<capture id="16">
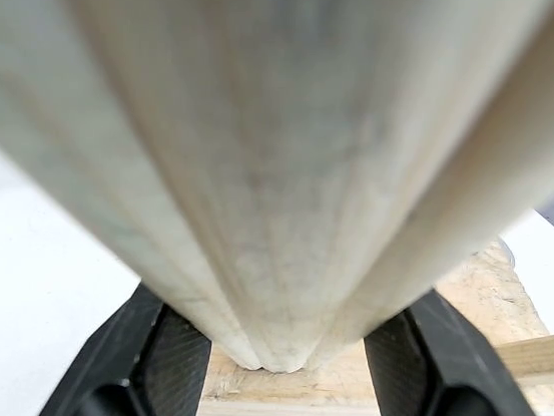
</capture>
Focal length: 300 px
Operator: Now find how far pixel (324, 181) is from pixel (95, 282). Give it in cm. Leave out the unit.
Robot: 15.7
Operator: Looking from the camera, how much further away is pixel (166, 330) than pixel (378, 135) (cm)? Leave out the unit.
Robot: 2.4
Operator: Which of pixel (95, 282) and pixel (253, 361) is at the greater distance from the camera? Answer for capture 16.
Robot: pixel (95, 282)
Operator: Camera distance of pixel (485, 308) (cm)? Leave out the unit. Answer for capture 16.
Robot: 15.6
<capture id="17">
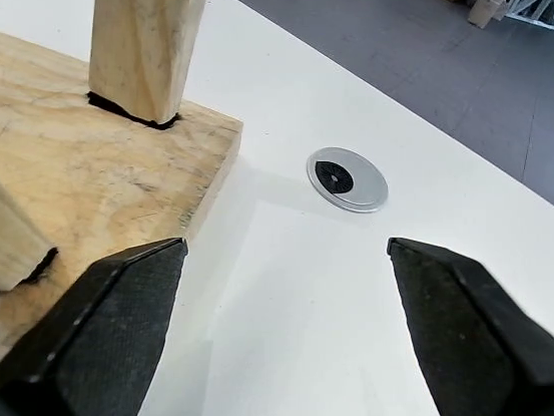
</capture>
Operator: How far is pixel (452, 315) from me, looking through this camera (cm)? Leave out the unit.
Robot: 6.3
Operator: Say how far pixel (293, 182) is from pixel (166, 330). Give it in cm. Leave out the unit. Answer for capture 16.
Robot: 4.2
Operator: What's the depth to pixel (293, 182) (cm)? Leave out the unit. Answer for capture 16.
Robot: 4.2
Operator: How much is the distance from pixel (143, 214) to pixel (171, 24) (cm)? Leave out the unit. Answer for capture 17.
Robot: 7.9
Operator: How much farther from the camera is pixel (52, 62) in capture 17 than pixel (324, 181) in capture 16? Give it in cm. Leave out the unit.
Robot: 13.0
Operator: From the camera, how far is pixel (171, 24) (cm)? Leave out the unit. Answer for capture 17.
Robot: 13.4
